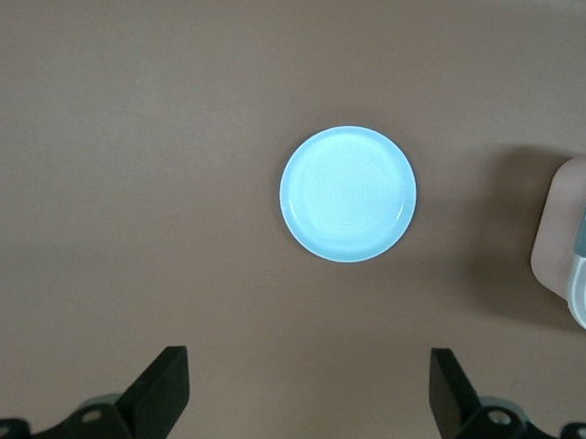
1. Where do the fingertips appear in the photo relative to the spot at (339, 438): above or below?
above
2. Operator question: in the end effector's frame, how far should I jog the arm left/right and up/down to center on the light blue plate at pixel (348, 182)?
29 millimeters to the right, 73 millimeters up
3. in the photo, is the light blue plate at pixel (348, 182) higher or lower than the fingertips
higher
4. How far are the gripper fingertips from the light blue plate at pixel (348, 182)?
about 421 millimeters
